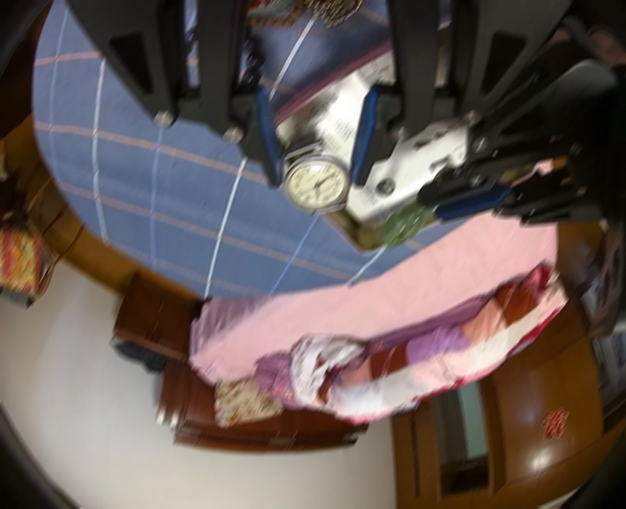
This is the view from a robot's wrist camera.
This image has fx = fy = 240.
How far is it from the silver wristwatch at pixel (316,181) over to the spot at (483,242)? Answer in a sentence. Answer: I'd say 0.569 m.
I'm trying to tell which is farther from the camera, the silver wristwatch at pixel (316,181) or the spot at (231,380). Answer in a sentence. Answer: It would be the spot at (231,380).
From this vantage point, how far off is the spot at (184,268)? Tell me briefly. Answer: Roughly 0.298 m from the viewpoint.
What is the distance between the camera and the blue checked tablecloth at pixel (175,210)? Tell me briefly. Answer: About 0.234 m.
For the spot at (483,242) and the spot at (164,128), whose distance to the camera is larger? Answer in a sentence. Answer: The spot at (483,242) is the more distant one.
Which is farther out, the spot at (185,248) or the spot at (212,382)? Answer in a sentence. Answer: The more distant is the spot at (212,382).
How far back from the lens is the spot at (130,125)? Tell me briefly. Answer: Around 0.157 m.
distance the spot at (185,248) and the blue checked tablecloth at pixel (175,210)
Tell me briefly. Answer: roughly 0.058 m
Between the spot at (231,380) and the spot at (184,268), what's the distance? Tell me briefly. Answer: roughly 1.307 m
